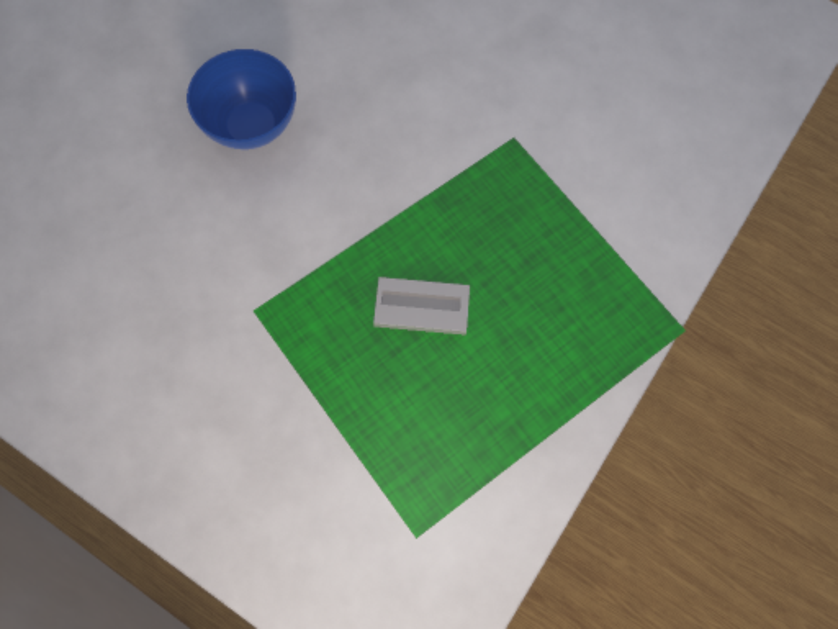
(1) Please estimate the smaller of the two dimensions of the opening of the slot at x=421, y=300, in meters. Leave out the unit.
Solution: 0.015
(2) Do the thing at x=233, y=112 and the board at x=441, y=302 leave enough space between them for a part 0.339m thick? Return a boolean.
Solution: false
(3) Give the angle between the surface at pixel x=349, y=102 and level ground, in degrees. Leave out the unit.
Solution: 0
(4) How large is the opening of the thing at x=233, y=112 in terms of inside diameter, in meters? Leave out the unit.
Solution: 0.104
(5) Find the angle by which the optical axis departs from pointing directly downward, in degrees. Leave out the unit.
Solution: 19
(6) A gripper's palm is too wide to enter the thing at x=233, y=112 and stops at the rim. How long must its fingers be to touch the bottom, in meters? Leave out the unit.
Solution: 0.053
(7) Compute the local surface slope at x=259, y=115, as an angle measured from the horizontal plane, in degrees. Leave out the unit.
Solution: 1
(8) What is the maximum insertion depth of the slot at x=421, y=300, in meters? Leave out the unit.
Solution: 0.009
